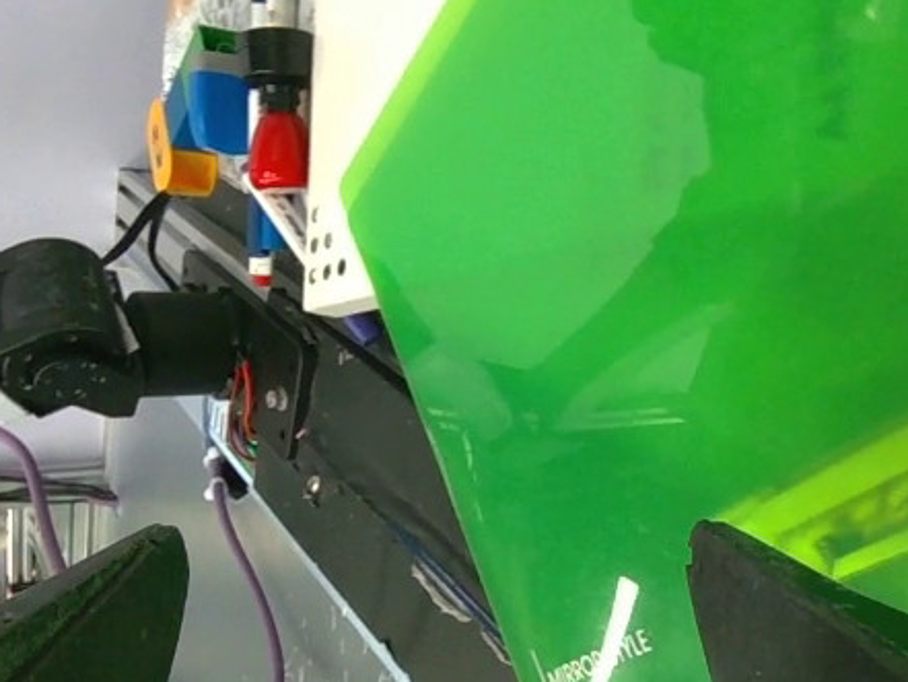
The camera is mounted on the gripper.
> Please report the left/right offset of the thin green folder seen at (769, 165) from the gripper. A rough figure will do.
8 centimetres to the right
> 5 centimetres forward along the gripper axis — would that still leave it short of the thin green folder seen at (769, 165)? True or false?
true
